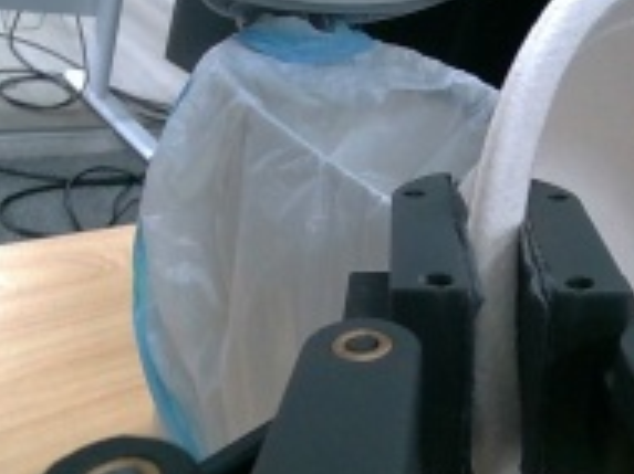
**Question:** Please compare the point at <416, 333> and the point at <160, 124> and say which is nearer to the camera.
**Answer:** The point at <416, 333>.

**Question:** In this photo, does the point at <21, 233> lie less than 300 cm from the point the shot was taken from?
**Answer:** Yes.

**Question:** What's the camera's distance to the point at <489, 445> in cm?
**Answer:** 9.2 cm.

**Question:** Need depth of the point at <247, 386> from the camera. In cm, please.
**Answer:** 29.0 cm.

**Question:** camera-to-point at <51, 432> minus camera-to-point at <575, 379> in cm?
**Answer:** 34.9 cm.

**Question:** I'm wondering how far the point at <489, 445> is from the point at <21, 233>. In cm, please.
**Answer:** 167.3 cm.

